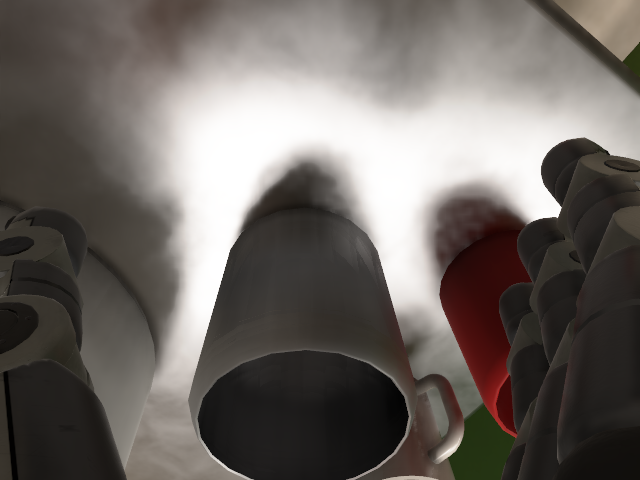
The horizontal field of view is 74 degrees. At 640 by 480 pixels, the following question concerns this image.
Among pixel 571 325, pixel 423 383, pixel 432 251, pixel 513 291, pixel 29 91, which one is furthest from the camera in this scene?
pixel 423 383

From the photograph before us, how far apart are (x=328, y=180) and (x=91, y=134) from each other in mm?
153

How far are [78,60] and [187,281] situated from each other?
0.162 metres

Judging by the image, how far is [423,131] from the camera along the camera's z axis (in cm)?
27.4

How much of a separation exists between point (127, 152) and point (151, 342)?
0.153 metres

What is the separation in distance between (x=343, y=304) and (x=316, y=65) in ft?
0.464

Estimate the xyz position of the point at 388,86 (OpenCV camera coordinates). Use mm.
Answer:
(42, -93, 259)

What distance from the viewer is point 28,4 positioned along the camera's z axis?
0.758ft

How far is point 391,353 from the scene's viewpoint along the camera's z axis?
204mm

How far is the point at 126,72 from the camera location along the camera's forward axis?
0.250 metres

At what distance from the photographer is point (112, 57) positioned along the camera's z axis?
0.806 ft

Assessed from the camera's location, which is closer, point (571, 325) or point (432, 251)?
point (571, 325)

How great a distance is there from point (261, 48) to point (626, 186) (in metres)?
0.203

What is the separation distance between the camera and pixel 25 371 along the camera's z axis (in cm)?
8.2

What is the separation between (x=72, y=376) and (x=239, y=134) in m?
0.206

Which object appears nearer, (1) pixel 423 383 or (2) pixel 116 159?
(2) pixel 116 159

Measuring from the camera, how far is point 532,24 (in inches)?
9.61

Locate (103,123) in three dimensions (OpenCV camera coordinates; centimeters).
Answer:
(-13.4, -7.2, 26.4)

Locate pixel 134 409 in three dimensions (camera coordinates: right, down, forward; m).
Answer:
(-0.131, 0.119, 0.300)

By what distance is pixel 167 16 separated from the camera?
0.236m

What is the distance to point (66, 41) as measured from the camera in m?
0.241

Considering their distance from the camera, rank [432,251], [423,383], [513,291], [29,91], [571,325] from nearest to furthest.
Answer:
1. [571,325]
2. [513,291]
3. [29,91]
4. [432,251]
5. [423,383]
